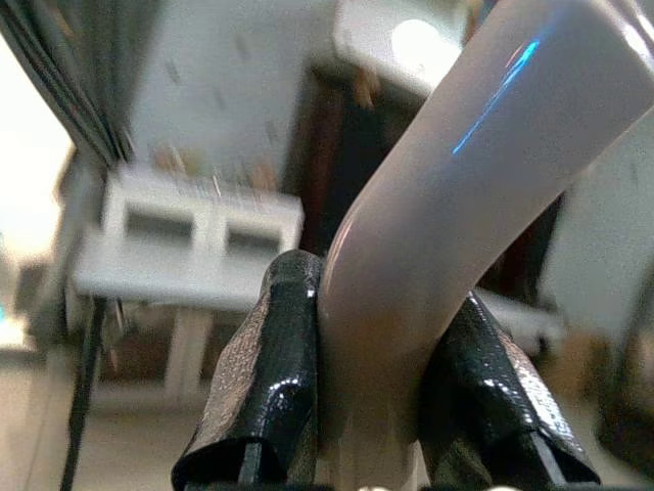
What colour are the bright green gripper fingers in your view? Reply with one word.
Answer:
Black
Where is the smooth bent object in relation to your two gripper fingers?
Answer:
It is between the two gripper fingers.
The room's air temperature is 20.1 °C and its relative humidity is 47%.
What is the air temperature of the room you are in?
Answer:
20.1 °C
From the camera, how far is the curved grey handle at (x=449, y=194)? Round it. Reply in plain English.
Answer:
Estimated at 6 centimeters.
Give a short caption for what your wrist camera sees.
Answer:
Gripper holding a curved object indoors
